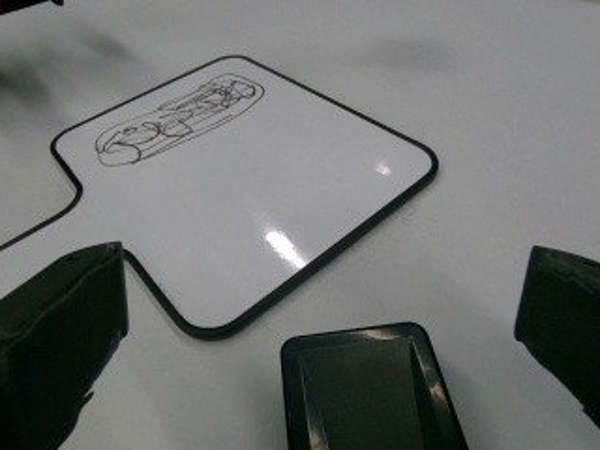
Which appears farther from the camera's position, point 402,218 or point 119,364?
point 402,218

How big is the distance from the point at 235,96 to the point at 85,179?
112mm

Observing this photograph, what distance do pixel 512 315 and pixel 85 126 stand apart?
0.28 m

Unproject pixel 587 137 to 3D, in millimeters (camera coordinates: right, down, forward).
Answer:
(157, -48, 230)

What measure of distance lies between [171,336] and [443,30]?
0.30 meters

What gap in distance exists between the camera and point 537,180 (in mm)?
210

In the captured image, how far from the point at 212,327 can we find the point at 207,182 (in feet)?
0.29

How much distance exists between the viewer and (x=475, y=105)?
255mm

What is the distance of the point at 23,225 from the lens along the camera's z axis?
21.9 centimetres

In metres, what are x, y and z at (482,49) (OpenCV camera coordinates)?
(0.132, -0.127, 0.301)

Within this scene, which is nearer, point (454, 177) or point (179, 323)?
point (179, 323)

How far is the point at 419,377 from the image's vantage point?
122 millimetres

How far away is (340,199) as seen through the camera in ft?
0.67

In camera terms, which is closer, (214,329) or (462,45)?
(214,329)

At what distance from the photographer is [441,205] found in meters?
0.20

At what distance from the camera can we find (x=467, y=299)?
0.17 m

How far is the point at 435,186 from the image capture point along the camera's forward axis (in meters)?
0.21
